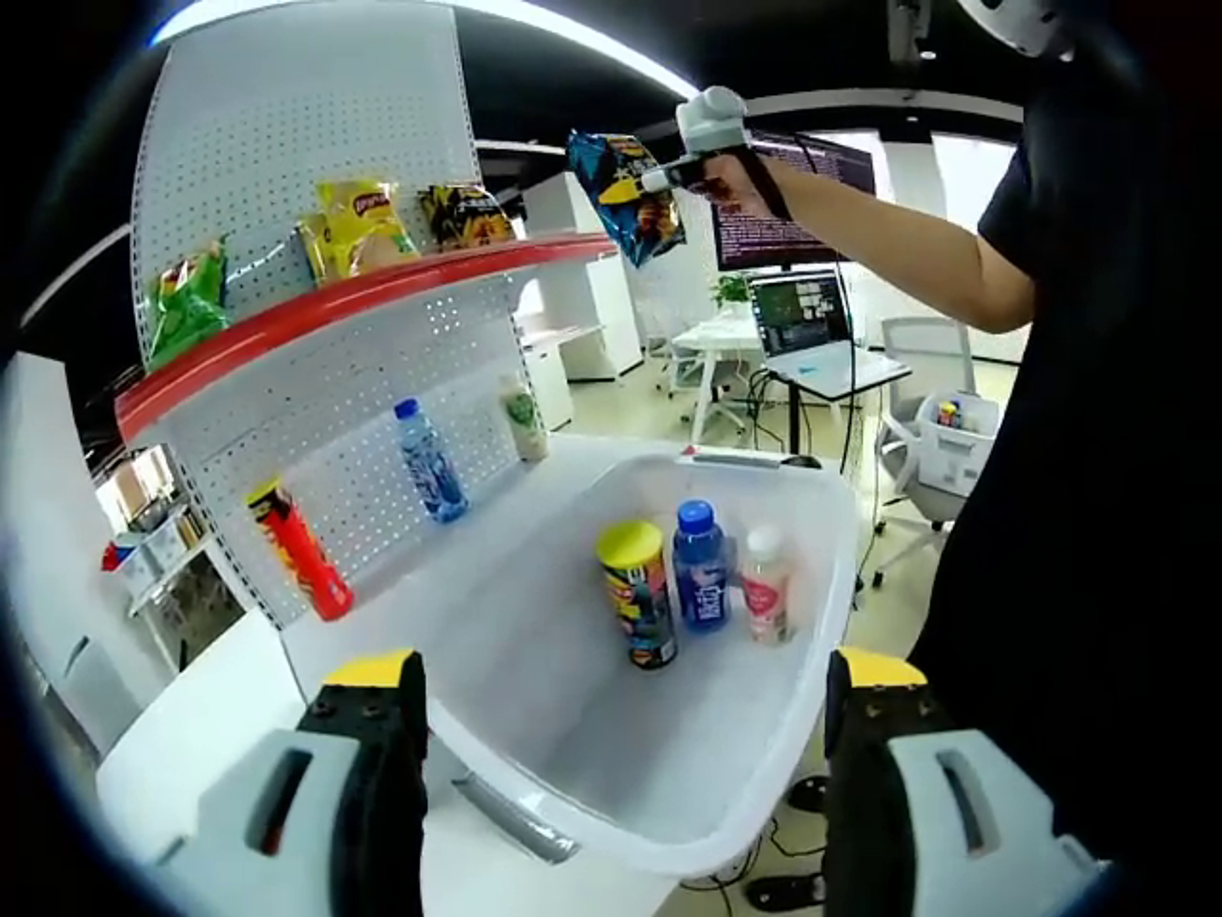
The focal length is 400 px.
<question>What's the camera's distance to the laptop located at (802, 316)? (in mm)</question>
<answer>approx. 976 millimetres</answer>
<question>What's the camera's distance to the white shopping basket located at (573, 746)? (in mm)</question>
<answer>approx. 399 millimetres</answer>
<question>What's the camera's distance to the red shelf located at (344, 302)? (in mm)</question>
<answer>approx. 276 millimetres</answer>
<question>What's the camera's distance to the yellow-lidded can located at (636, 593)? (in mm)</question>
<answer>approx. 413 millimetres</answer>
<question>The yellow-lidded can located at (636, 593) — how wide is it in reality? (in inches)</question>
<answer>approx. 2.4 inches</answer>
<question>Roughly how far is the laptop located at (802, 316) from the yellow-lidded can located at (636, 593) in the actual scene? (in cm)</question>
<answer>approx. 91.6 centimetres</answer>
